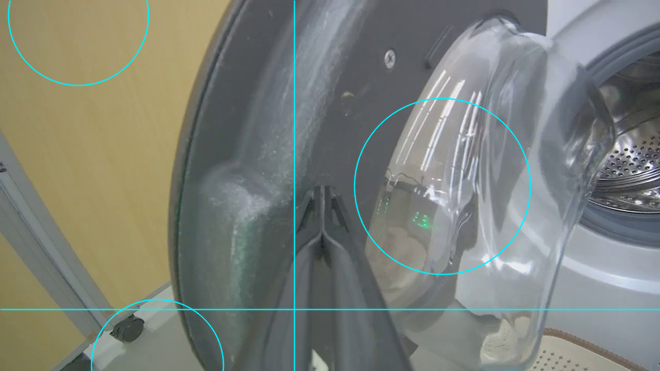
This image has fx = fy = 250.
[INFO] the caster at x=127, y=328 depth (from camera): 65.7 cm
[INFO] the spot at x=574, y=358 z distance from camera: 41.1 cm
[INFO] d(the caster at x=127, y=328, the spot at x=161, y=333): 10.0 cm
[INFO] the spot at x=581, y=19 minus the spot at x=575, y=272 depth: -12.1 cm
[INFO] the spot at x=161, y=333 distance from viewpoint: 65.4 cm
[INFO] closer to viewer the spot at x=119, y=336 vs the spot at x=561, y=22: The spot at x=561, y=22
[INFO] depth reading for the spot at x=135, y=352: 61.3 cm
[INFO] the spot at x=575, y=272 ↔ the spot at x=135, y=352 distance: 99.9 cm
